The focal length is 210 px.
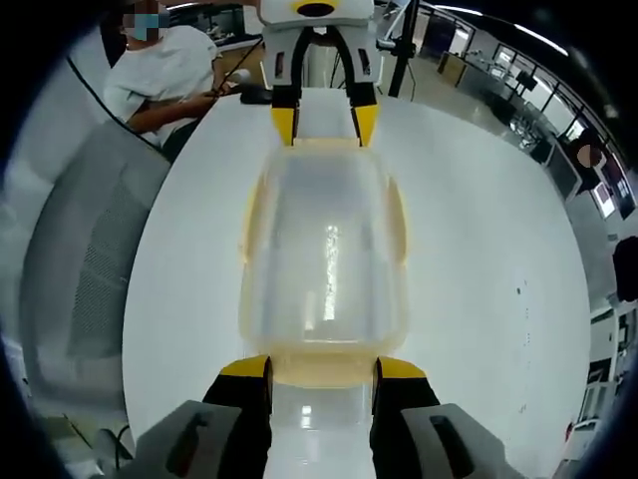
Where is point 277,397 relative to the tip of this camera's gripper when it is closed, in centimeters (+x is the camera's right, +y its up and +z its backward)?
(-5.3, -8.4, -4.3)

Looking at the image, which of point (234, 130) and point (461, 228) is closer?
point (461, 228)

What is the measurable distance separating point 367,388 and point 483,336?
0.169 meters

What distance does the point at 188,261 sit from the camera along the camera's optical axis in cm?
22.0

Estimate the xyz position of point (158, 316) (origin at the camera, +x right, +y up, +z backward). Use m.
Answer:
(-0.197, -0.073, -0.191)

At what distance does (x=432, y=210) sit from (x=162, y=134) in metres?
0.860

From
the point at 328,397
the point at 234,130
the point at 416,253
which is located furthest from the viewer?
the point at 234,130

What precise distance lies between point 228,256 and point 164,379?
0.571 feet

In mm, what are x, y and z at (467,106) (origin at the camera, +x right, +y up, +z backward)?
(2408, 2461, -2132)

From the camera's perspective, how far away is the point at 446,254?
0.780 feet

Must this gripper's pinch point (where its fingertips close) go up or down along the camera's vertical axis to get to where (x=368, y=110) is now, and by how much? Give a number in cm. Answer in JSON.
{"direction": "up", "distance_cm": 18.2}

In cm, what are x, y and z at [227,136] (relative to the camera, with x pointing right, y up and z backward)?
(-16.9, 22.0, -31.2)

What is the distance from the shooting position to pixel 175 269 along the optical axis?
8.48 inches

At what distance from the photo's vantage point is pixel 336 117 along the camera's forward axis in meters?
0.341

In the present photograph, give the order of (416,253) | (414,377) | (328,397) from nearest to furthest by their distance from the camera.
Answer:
(414,377) → (328,397) → (416,253)

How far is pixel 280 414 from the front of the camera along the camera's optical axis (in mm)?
164

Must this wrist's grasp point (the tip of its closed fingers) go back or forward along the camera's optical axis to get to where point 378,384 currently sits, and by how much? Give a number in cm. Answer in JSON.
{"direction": "back", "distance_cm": 4.9}

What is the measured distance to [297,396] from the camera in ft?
0.567

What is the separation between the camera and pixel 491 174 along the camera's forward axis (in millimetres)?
321

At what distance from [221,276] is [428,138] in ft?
1.443

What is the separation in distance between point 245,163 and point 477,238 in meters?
0.368

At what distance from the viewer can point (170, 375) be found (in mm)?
167

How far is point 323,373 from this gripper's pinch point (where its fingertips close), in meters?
0.025

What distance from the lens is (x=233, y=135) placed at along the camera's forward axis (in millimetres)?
313

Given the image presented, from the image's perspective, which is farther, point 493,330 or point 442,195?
point 442,195

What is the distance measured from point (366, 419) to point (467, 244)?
258 mm
